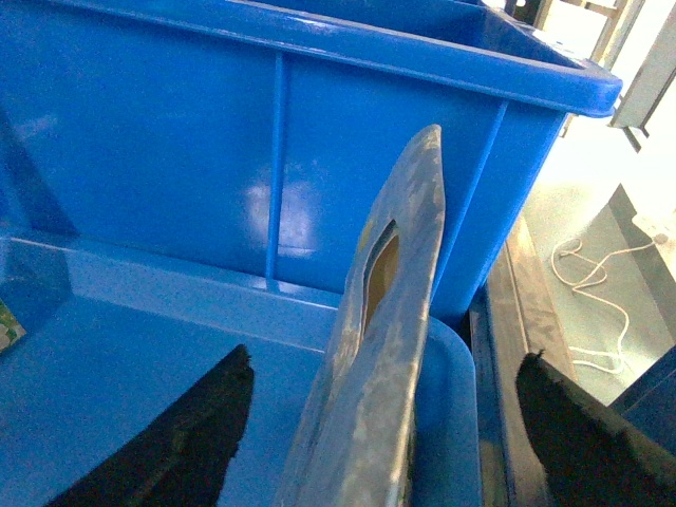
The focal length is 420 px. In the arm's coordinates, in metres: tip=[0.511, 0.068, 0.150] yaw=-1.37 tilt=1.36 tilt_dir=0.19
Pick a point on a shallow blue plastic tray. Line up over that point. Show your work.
Shallow blue plastic tray: pixel (125, 324)
Going straight down, the gripper lands at: (384, 357)
Offset right in the image ≈ -0.139 m
Offset up in the image ≈ 0.100 m
Image right, in the arm's axes = (cos(yaw), sin(yaw)) = (cos(-1.37), sin(-1.37)) = (0.199, -0.980)
Image up, in the arm's axes = (-sin(yaw), cos(yaw)) = (0.980, 0.199)
Move = offset right × image right + offset up × image up = -0.139 × (0.199, -0.980) + 0.100 × (0.980, 0.199) = (0.070, 0.156) m
Target = tip + move = (0.511, 0.068) + (0.070, 0.156) = (0.581, 0.224) m
Distance to move = √(0.070² + 0.156²) = 0.171 m
Lined up to begin with (within 0.02 m)? 0.171 ≥ 0.02, so no
